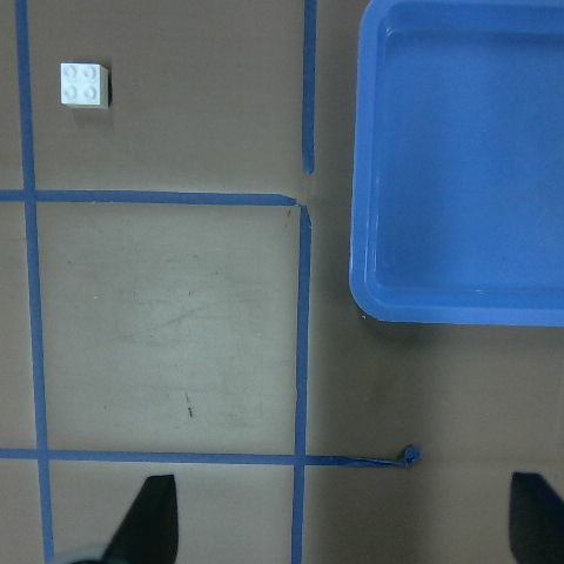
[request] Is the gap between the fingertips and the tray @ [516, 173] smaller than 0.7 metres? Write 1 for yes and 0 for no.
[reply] 1
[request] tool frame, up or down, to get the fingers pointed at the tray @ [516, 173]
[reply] up
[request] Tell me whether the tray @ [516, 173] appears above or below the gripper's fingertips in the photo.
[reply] above
